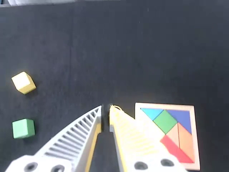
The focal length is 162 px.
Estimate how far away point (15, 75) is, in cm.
39.7
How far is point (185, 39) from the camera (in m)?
0.409
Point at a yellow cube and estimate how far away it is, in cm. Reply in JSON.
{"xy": [23, 82], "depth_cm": 36.5}
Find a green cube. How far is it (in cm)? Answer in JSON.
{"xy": [23, 128], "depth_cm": 32.8}
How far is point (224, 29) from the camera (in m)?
0.415
